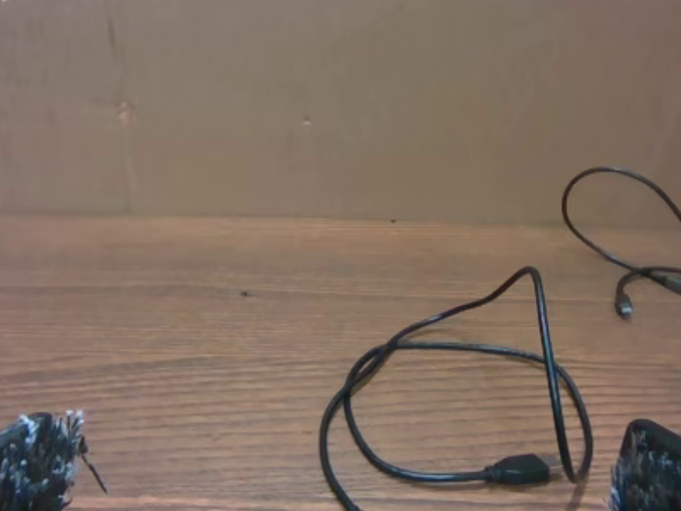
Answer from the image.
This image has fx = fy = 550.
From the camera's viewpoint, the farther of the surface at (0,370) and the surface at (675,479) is the surface at (0,370).
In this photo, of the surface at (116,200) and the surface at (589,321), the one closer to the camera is the surface at (589,321).
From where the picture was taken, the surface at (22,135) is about 22.9in away.
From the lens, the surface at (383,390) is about 14.8in away.
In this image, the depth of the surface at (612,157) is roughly 24.1in.
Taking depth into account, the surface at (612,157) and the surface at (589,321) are 9.5in apart.
